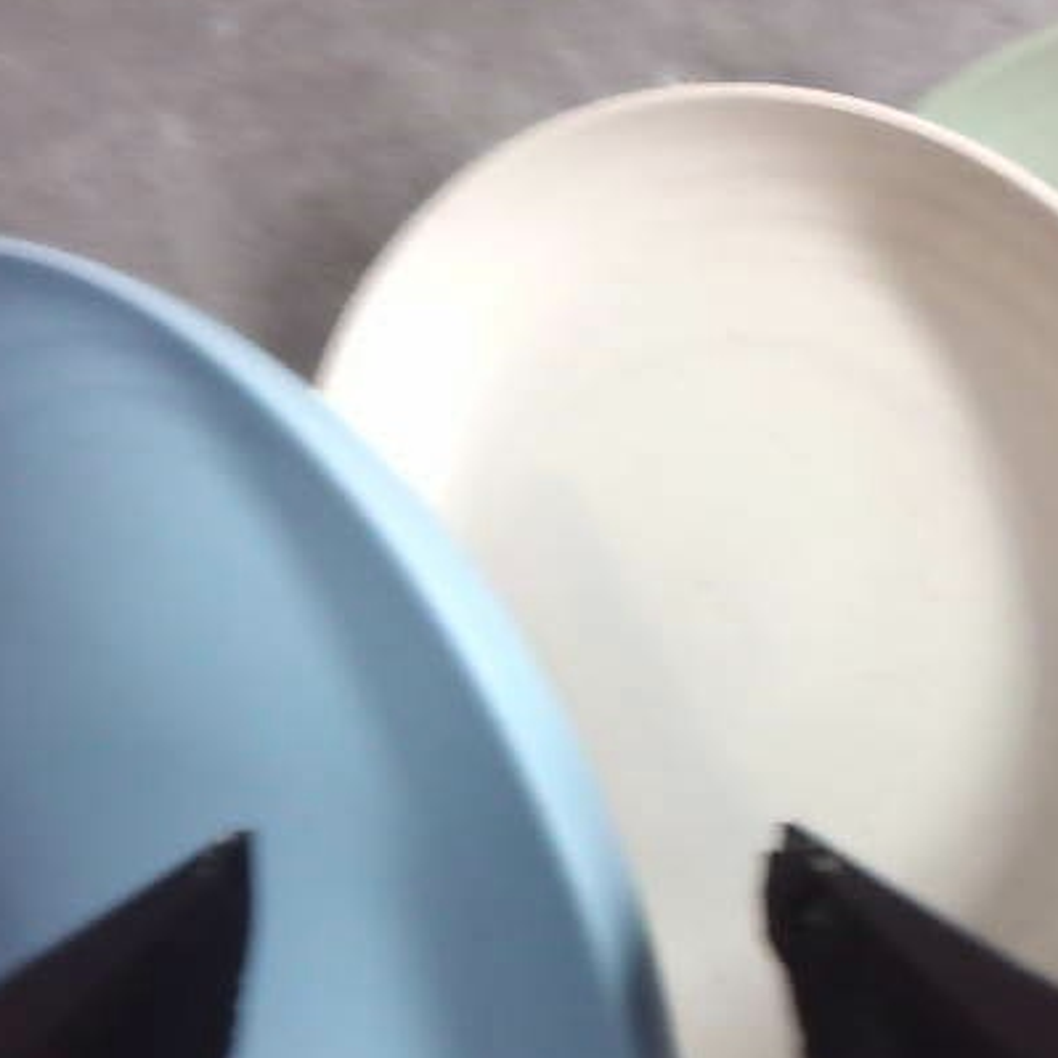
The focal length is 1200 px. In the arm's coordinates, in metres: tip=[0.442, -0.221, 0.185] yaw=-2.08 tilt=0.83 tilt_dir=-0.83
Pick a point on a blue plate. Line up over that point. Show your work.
Blue plate: at (46, 650)
Going straight down, the gripper lands at: (512, 868)
Offset right in the picture ≈ -0.056 m
Offset up in the picture ≈ 0.044 m
Picture right, in the arm's axes = (cos(yaw), sin(yaw)) = (cos(-2.08), sin(-2.08)) = (-0.487, -0.873)
Picture up, in the arm's axes = (-sin(yaw), cos(yaw)) = (0.873, -0.487)
Move = offset right × picture right + offset up × picture up = -0.056 × (-0.487, -0.873) + 0.044 × (0.873, -0.487) = (0.066, 0.027) m
New position = tip + move = (0.442, -0.221) + (0.066, 0.027) = (0.508, -0.194) m
Length of the move = √(0.066² + 0.027²) = 0.071 m
Lined up already (within 0.02 m)? 0.071 ≥ 0.02, so no
